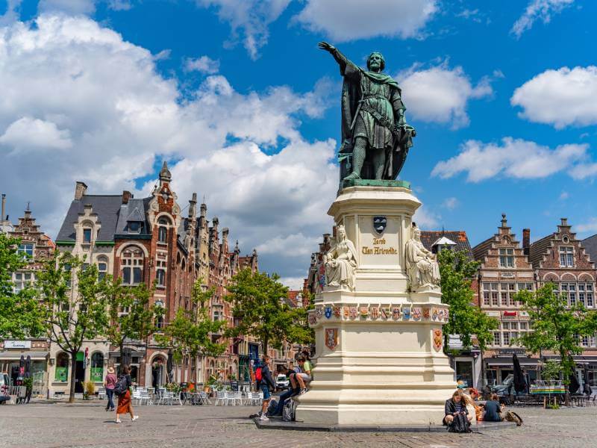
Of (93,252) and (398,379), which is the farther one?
(93,252)

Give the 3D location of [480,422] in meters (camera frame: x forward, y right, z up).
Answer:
(16.89, 4.56, -4.98)

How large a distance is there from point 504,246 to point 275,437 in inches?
1973

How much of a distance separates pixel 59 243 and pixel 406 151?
46.7 meters

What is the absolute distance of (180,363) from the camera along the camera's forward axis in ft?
198

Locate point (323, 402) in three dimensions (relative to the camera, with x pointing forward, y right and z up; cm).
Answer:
(1544, 57, -409)

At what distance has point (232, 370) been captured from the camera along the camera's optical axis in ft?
258

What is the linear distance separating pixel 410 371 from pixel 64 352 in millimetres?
47732

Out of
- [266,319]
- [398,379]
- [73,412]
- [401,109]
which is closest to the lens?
[398,379]

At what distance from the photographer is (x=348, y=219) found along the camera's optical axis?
17500 millimetres

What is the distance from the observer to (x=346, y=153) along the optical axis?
62.4ft

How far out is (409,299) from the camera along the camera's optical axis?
54.6 ft

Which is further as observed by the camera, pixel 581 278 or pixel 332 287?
pixel 581 278

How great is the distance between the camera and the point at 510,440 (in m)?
13.3

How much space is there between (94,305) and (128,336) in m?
3.24

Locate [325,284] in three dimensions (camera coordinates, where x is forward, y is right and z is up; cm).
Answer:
(1667, 68, -149)

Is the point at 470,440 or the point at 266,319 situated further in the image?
the point at 266,319

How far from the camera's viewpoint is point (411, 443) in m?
12.5

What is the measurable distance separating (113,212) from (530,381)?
39.3 m

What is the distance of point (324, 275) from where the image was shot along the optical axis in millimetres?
17438

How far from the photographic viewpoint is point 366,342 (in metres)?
16.2

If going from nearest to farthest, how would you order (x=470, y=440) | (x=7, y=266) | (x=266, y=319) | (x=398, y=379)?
(x=470, y=440) → (x=398, y=379) → (x=7, y=266) → (x=266, y=319)

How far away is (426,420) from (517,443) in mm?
2794
